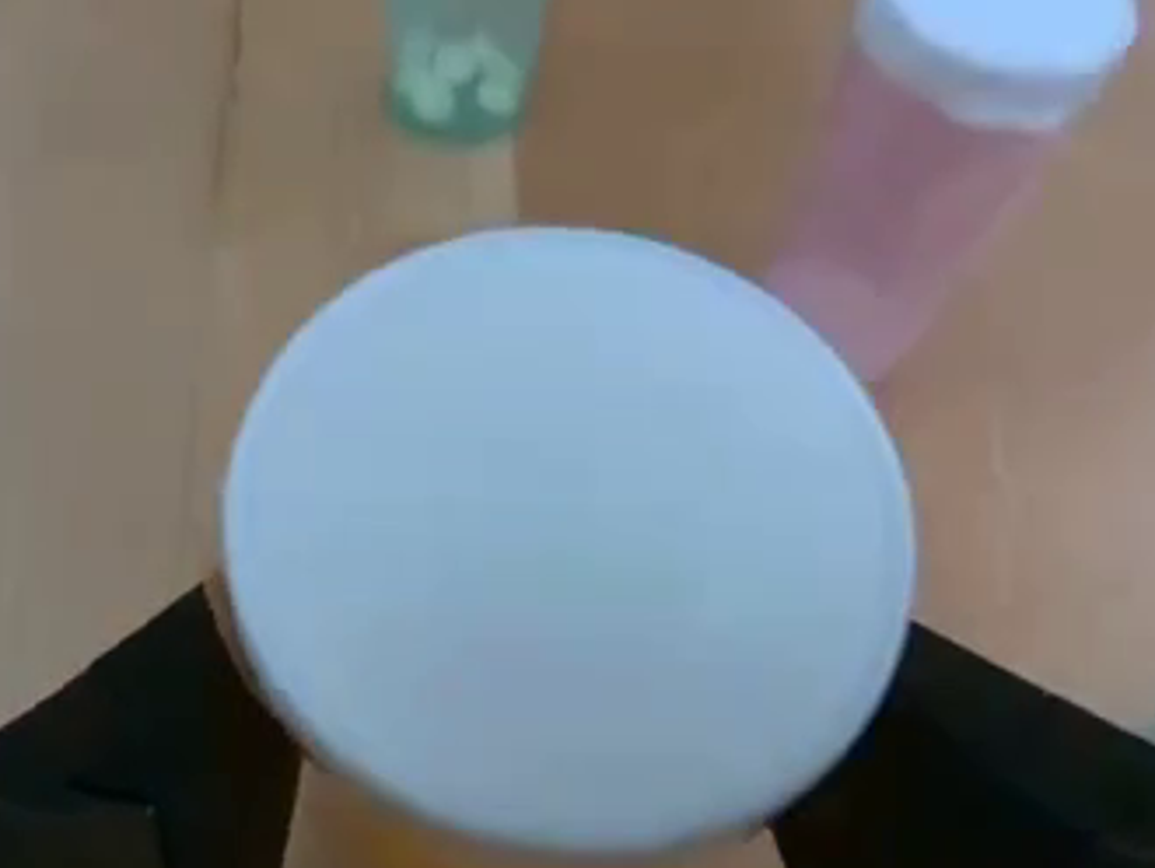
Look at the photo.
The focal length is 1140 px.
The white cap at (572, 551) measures 4.6 centimetres across.
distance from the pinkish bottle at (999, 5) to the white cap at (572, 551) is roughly 8.4 centimetres
